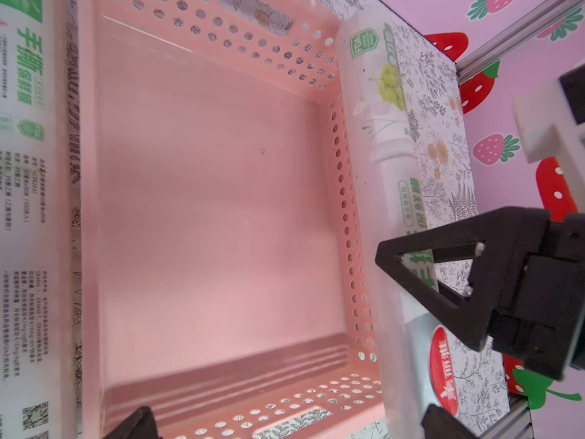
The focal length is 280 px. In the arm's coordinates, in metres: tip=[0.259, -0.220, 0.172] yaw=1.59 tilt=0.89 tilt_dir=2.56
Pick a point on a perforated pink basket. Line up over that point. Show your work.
Perforated pink basket: at (228, 325)
Spot straight below the gripper: (181, 363)
Error right in the picture: about 0.037 m
Error up in the picture: about 0.026 m
Picture right, in the arm's axes = (cos(yaw), sin(yaw)) = (cos(1.59), sin(1.59)) = (-0.019, 1.000)
Picture up, in the arm's axes = (-sin(yaw), cos(yaw)) = (-1.000, -0.019)
Move = error right * picture right + error up * picture up = 0.037 * (-0.019, 1.000) + 0.026 * (-1.000, -0.019) = (-0.027, 0.037) m
New position = tip + move = (0.259, -0.220) + (-0.027, 0.037) = (0.232, -0.183) m
Distance to move = sqrt((-0.027)^2 + 0.037^2) = 0.046 m
Lined up to begin with (within 0.02 m)? 0.046 >= 0.02, so no
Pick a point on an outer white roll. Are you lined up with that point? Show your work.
Outer white roll: at (12, 332)
Spot straight below the gripper: (181, 363)
Error right in the picture: about -0.095 m
Error up in the picture: about 0.025 m
Picture right, in the arm's axes = (cos(yaw), sin(yaw)) = (cos(1.59), sin(1.59)) = (-0.019, 1.000)
Picture up, in the arm's axes = (-sin(yaw), cos(yaw)) = (-1.000, -0.019)
Move = error right * picture right + error up * picture up = -0.095 * (-0.019, 1.000) + 0.025 * (-1.000, -0.019) = (-0.023, -0.095) m
New position = tip + move = (0.259, -0.220) + (-0.023, -0.095) = (0.236, -0.315) m
Distance to move = sqrt((-0.023)^2 + (-0.095)^2) = 0.098 m
Lined up (within 0.02 m)? 0.098 >= 0.02, so no
